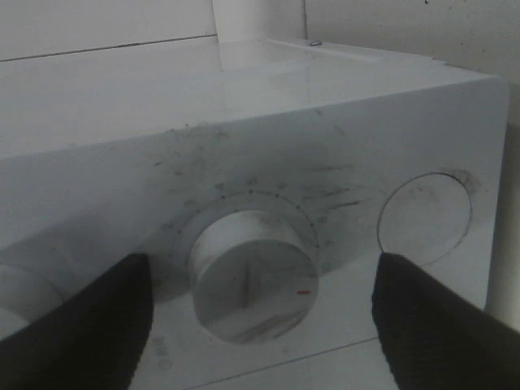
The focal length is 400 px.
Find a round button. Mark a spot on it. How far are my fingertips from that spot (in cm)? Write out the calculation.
Where the fingertips would meet: at (260, 284), depth ~ 12.0 cm
Round button: at (253, 272), depth ~ 11.3 cm
Ahead = object depth - fingertip depth = 11.3 - 12.0 = -0.7 cm
Right of the fingertips ~ -0.2 cm
Down from the fingertips ~ -0.5 cm
Straight-line distance = sqrt(ahead**2 + right**2 + down**2) = sqrt((-0.7)**2 + (-0.2)**2 + (-0.5)**2) = 0.9 cm
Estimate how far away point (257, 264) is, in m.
0.113
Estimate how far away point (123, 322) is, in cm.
10.0
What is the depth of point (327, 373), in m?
0.157
